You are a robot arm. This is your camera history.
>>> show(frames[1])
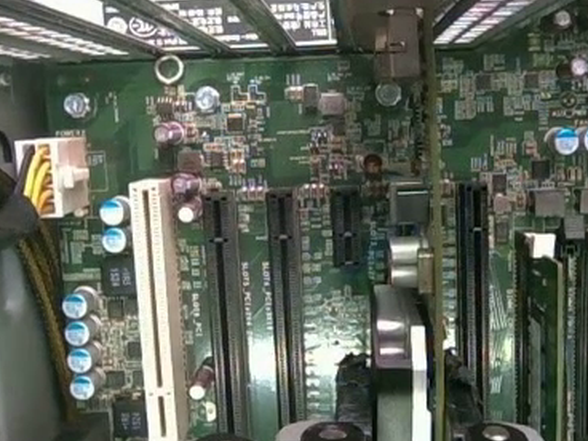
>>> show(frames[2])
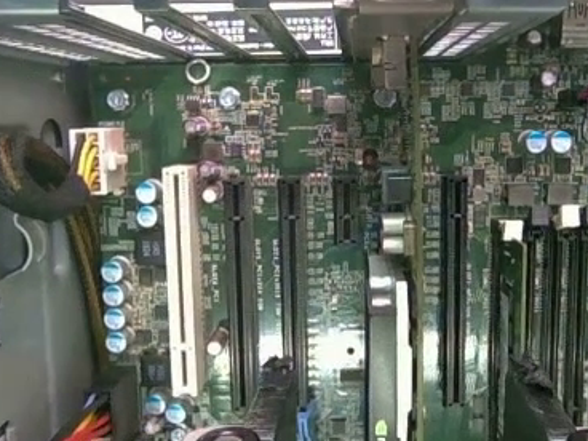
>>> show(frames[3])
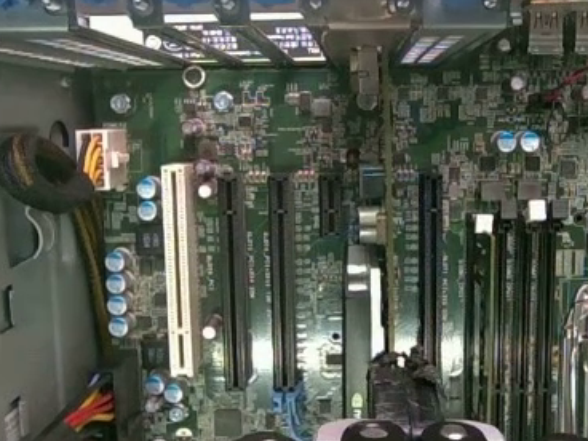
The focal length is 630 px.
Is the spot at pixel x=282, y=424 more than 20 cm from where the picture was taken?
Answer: Yes
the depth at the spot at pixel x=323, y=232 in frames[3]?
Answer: 25.9 cm
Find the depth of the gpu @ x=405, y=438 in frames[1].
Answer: 13.5 cm
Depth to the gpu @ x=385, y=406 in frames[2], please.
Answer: 17.8 cm
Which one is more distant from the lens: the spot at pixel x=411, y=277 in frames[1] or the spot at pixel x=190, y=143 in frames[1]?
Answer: The spot at pixel x=190, y=143 in frames[1]
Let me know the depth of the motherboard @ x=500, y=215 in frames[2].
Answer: 23.5 cm
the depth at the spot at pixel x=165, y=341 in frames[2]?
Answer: 25.6 cm
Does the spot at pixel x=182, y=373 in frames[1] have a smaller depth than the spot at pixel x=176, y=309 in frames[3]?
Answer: Yes
